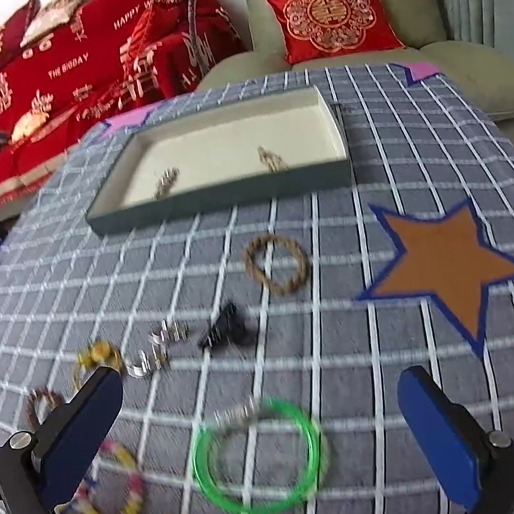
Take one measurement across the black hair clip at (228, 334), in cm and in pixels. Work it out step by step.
Physical size: about 2.7 cm
Edge pixels: (213, 323), (244, 345)
Size in pixels = sqrt((244 - 213)^2 + (345 - 323)^2) = 38 px
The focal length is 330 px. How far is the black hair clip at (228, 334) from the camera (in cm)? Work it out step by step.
Distance from the camera = focal length * physical size / size in pixels = 330 * 2.7 / 38 = 23.4 cm
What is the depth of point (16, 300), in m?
0.33
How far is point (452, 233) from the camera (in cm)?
23.4
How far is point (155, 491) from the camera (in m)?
0.17
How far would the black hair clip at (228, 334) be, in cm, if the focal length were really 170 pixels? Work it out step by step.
Distance from the camera = focal length * physical size / size in pixels = 170 * 2.7 / 38 = 12.1 cm
